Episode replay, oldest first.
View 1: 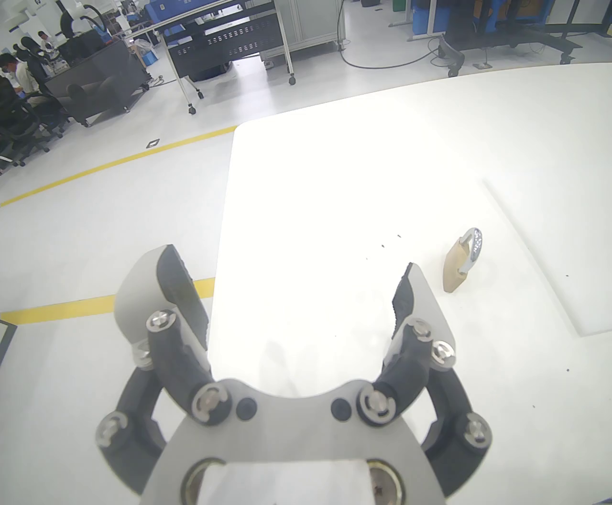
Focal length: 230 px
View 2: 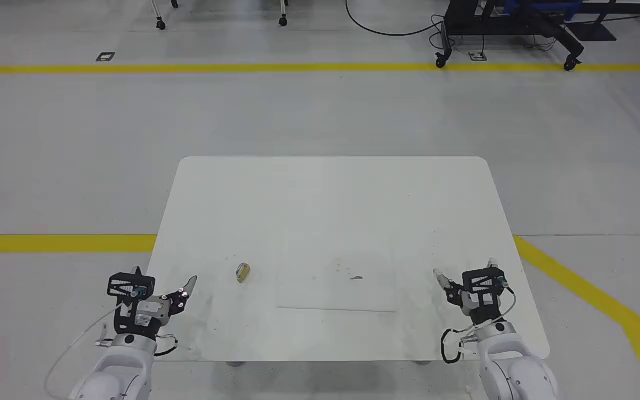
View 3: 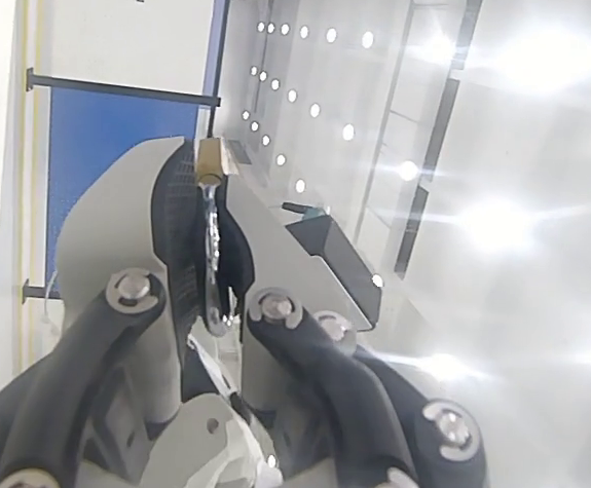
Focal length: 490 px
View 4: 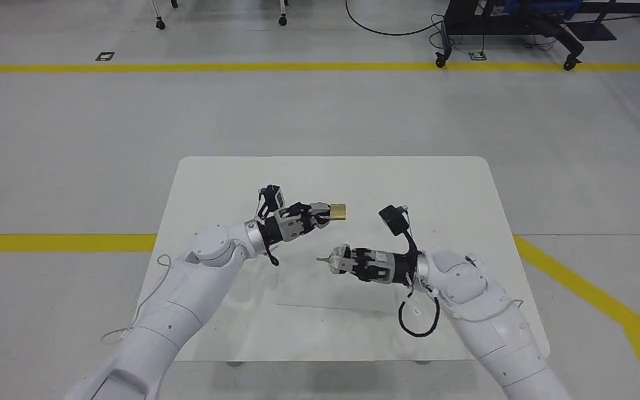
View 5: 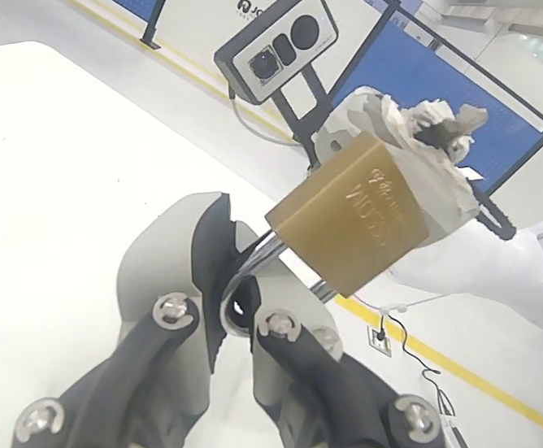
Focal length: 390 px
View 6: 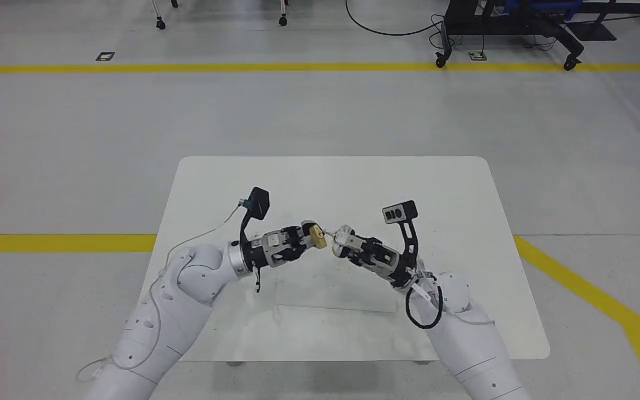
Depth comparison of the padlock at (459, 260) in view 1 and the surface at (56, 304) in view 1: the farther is the surface at (56, 304) in view 1.
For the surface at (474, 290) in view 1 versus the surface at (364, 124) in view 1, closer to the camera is the surface at (474, 290) in view 1.
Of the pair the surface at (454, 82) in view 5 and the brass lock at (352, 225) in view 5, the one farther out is the surface at (454, 82) in view 5.
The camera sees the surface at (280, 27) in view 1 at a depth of 201.4 cm.
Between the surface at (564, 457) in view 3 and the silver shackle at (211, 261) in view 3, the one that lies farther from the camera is the surface at (564, 457) in view 3.
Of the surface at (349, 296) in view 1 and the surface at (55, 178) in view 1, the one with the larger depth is the surface at (55, 178) in view 1.
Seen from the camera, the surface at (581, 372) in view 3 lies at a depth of 449.5 cm.
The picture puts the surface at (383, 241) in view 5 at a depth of 12.5 cm.
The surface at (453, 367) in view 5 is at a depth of 197.7 cm.
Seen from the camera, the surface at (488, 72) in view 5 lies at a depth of 275.4 cm.
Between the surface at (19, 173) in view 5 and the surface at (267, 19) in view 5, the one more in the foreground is the surface at (267, 19) in view 5.
